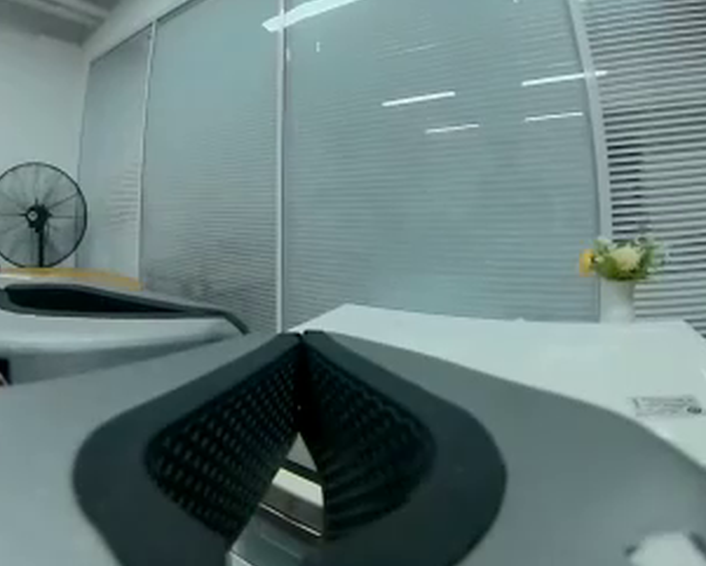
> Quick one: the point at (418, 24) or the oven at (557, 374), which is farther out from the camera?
the point at (418, 24)
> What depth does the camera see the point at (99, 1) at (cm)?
193.2 centimeters
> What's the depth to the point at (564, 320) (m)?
1.003 meters
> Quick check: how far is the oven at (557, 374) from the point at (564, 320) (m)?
0.849 meters
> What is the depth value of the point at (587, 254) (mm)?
777 millimeters
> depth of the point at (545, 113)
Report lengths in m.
0.888 meters
